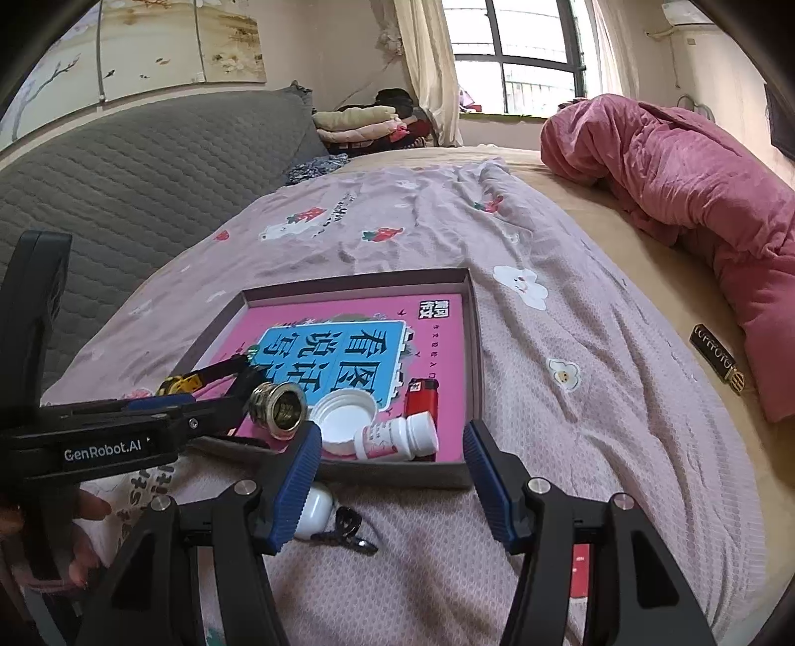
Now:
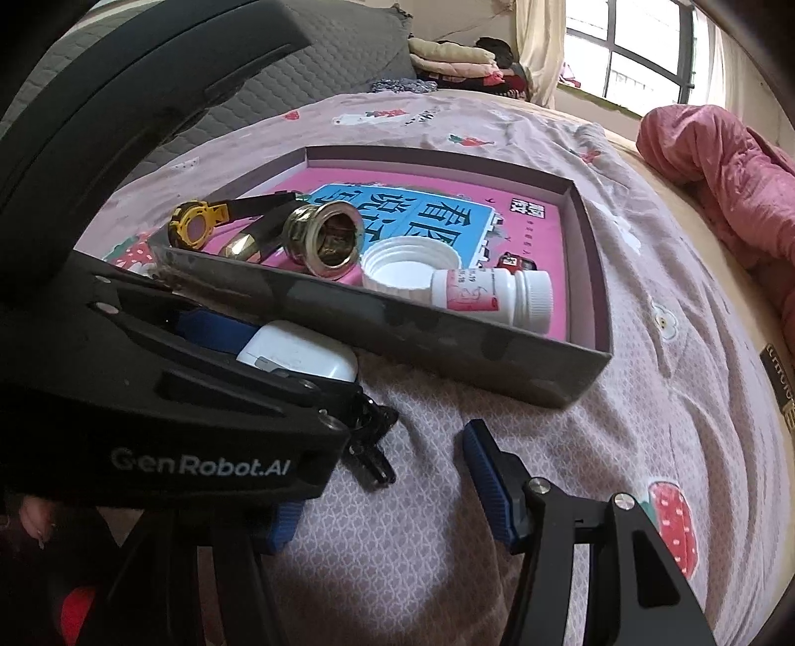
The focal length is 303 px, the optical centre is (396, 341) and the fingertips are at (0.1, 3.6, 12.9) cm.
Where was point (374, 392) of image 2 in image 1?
[346, 506]
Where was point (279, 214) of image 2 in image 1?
[241, 385]
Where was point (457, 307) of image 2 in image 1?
[373, 456]
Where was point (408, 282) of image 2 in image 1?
[344, 434]
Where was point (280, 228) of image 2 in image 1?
[245, 399]
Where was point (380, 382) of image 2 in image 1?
[347, 500]
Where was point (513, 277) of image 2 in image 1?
[403, 425]
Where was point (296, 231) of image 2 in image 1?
[258, 412]
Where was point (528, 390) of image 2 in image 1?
[440, 485]
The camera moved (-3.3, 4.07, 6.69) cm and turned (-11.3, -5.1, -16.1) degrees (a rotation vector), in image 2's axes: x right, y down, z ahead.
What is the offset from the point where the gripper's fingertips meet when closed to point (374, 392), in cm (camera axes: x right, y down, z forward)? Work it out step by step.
In image 1: (346, 506)
Lens distortion: too large to triangulate
Depth by eye ≈ 12.6 cm
Right of the camera = (x - centre x) × depth / focal length = (374 - 396) × 12.6 / 303 = -0.9 cm
Down from the camera = (y - centre y) × depth / focal length = (392 - 341) × 12.6 / 303 = 2.1 cm
From the fingertips = (right, down, depth) - fingertips = (-0.9, 2.1, 12.6) - (0.1, 3.6, 12.9) = (-1.0, -1.5, -0.3) cm
Between the fingers? maybe
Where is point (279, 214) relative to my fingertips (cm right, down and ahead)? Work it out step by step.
In image 1: (241, 385)
Lens distortion: too large to triangulate
Depth by eye ≈ 18.5 cm
Right of the camera ≈ -8.1 cm
Down from the camera ≈ -8.8 cm
From the fingertips = (right, down, depth) - fingertips = (-8.1, -8.8, 18.5) - (0.1, 3.6, 12.9) = (-8.2, -12.4, 5.6) cm
Between the fingers? no
